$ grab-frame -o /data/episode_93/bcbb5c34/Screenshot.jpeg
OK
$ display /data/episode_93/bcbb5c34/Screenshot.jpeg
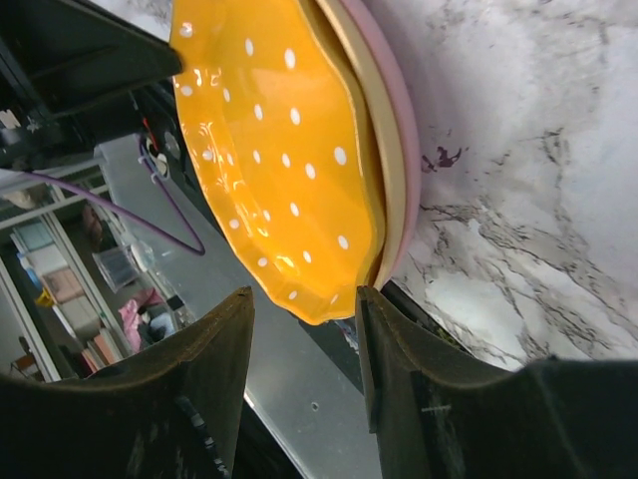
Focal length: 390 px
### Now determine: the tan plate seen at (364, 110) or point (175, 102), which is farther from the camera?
point (175, 102)

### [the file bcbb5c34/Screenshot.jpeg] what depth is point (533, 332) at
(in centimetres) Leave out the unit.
18.0

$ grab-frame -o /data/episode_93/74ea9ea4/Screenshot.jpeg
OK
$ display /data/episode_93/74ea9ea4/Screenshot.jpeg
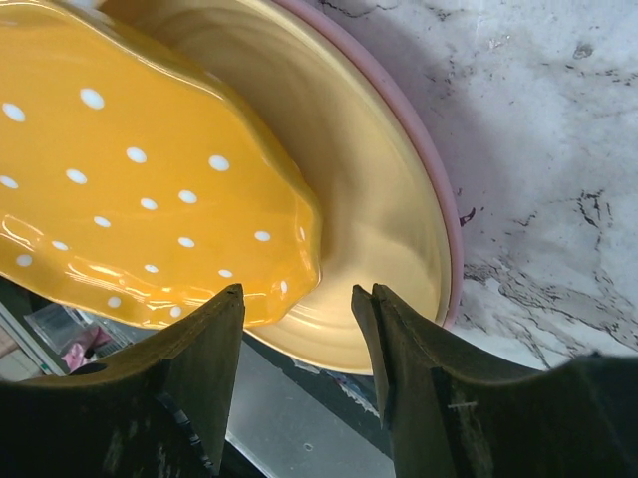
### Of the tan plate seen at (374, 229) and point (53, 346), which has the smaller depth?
tan plate seen at (374, 229)

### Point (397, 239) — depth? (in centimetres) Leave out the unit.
16.2

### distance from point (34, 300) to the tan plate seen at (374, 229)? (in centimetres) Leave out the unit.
294.7

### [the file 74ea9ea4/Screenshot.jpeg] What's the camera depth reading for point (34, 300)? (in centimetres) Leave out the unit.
243.9

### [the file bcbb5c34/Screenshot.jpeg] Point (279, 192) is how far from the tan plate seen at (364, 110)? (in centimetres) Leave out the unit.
10.2

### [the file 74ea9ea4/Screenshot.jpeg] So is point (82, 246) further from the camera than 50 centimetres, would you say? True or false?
false

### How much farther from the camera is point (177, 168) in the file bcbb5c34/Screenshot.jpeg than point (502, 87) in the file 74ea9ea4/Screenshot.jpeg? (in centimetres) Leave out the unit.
32.6

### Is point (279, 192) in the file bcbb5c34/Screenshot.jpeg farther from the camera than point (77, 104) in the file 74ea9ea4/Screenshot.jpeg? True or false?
true

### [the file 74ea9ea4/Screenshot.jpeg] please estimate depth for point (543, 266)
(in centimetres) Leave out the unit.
14.1

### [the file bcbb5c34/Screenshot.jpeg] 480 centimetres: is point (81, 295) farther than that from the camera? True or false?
false

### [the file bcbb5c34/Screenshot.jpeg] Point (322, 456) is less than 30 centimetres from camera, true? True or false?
false

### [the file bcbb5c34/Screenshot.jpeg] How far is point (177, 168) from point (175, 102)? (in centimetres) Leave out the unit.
9.2

